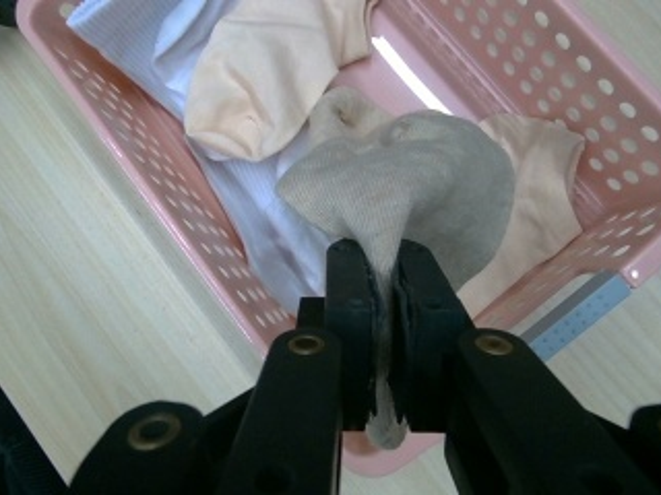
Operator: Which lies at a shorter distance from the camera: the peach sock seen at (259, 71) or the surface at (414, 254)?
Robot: The nearer one is the surface at (414, 254).
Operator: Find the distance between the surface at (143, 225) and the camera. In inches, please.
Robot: About 12 in from the camera.
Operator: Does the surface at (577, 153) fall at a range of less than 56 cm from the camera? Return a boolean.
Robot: true
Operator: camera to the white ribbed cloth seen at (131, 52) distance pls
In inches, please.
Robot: Depth: 11 in.
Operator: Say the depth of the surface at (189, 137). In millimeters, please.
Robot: About 265 mm from the camera.
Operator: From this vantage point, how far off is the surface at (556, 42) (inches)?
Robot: Estimated at 9 in.
